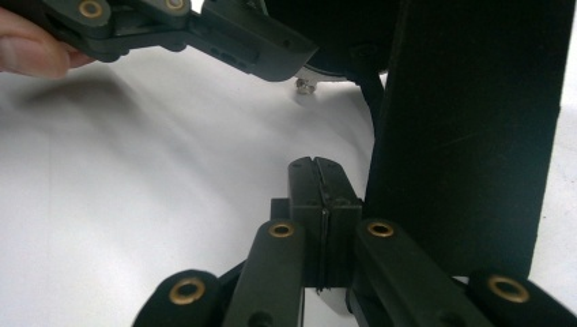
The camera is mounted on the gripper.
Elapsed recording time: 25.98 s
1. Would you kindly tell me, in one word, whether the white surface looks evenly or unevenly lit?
Unevenly
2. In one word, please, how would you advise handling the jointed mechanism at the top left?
Gently
3. please estimate depth for the black back stand @ x=470, y=136
It's 7.9cm away.
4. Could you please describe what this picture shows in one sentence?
A dark jointed gripper with brass-coloured rings at its pivots is seen over a white surface, with a large black panel on the right, another dark jointed mechanism at the top left and part of someone's hand at the left edge.
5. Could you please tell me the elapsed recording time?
The elapsed recording time is 25.98 s.
6. Does the spot at pixel x=344, y=85 appear closer to the camera than the spot at pixel x=433, y=42 in this picture? Return a boolean.
false
